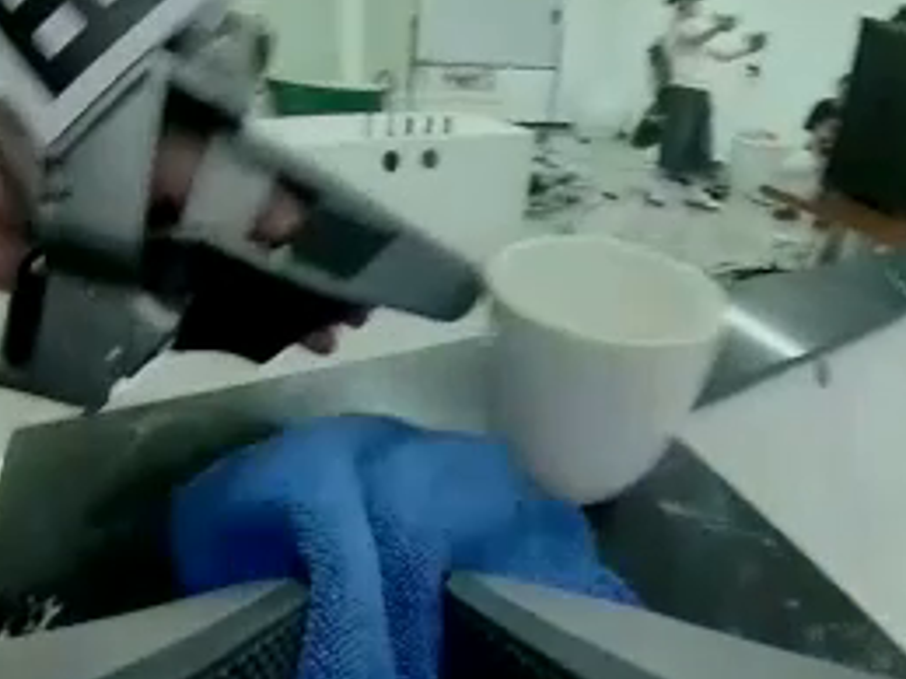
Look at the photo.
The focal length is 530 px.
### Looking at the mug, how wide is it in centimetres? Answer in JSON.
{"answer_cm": 7}

